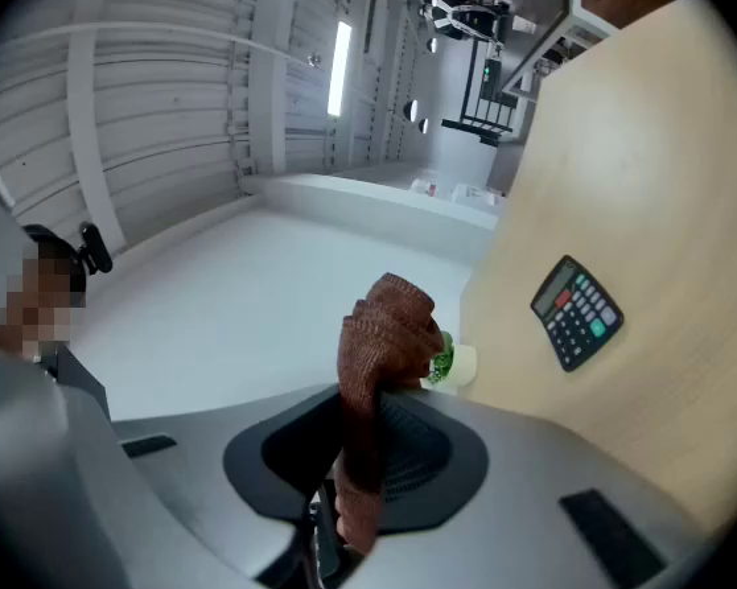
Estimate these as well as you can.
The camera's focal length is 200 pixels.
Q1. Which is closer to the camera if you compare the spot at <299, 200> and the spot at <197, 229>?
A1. the spot at <197, 229>

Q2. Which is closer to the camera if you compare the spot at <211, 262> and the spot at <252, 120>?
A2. the spot at <211, 262>

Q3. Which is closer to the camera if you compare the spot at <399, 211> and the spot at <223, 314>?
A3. the spot at <223, 314>

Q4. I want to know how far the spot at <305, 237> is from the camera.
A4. 1.30 m

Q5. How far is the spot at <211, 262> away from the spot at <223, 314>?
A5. 0.48 m

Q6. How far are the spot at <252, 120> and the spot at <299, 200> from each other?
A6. 1.06 m

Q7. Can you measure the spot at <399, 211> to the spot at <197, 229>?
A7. 1.53 m

